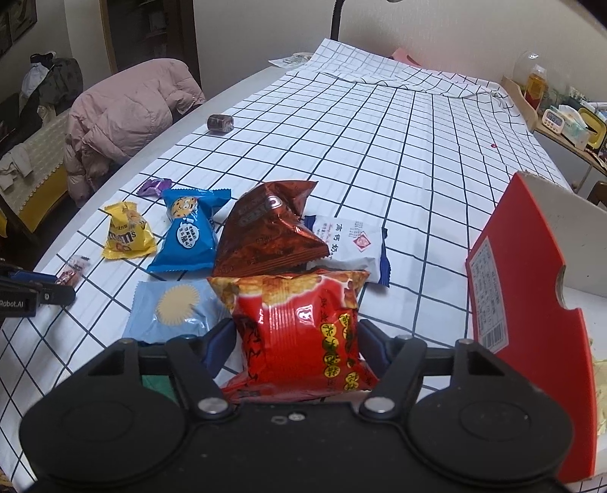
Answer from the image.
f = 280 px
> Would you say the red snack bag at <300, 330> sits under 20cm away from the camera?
Yes
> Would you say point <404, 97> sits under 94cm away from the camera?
Yes
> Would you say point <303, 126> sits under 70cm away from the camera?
Yes
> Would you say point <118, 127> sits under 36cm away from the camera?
No
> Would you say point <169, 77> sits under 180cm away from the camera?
Yes
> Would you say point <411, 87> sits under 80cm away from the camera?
Yes
